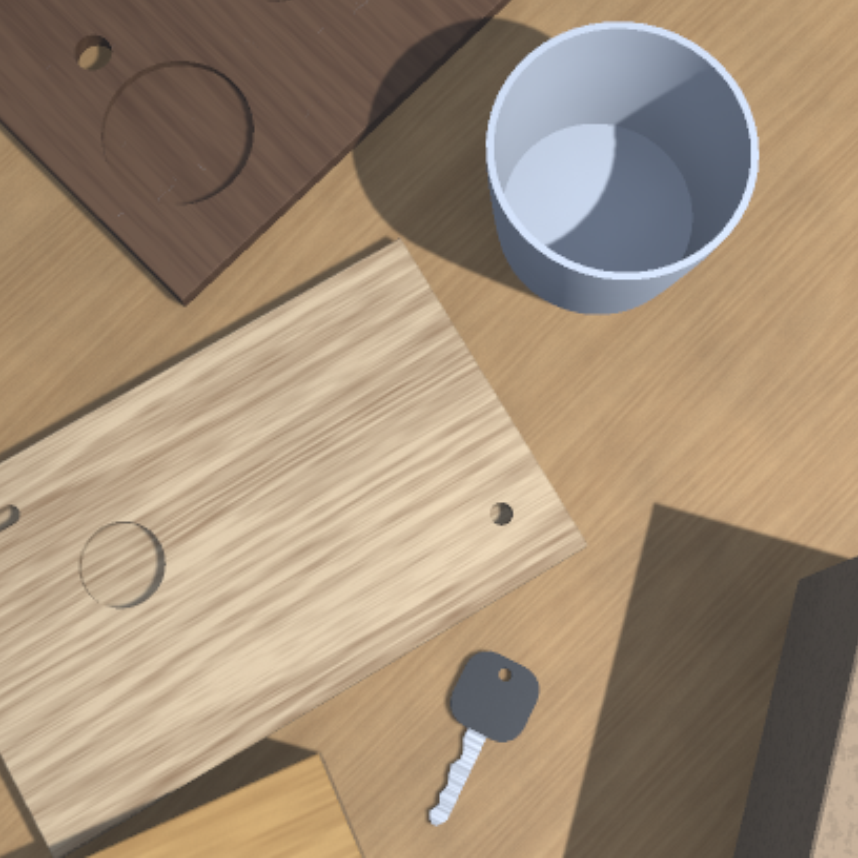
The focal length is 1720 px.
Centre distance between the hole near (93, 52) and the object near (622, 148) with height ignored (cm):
17.1 cm
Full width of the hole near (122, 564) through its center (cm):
2.6 cm
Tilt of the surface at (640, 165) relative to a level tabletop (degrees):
0°
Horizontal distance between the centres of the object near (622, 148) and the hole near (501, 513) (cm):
10.1 cm
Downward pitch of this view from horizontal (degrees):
80°
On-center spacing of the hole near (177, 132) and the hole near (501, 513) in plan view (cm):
15.9 cm
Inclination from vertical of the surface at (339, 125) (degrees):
90°
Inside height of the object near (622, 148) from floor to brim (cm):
6.1 cm
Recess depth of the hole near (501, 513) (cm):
0.7 cm
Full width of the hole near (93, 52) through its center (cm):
1.2 cm
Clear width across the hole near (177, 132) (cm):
4.9 cm
